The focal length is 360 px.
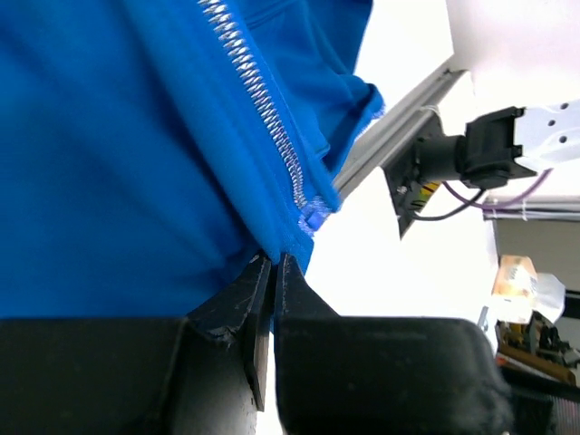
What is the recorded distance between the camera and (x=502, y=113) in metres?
0.42

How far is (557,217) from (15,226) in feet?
2.86

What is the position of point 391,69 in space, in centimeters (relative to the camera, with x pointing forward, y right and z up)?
(48.0, 13.8, 20.5)

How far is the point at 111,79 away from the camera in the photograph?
133 millimetres

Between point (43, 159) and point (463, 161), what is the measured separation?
456 mm

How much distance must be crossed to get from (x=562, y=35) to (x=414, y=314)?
1.687ft

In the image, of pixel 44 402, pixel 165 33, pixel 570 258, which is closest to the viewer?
pixel 44 402

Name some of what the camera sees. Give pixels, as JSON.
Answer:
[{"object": "zipper", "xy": [272, 127]}]

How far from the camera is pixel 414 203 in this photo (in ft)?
1.71

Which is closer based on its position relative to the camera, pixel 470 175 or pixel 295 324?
pixel 295 324

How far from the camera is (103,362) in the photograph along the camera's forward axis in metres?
0.03

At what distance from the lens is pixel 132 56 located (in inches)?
5.19

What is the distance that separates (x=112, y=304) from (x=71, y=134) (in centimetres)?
6.9

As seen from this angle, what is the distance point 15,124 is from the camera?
5.18 inches

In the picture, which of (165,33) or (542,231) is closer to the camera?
(165,33)

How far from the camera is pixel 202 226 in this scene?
143 millimetres

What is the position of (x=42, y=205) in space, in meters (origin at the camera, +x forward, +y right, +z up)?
(0.139, -0.098, 0.006)

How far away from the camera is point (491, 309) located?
86.3 centimetres
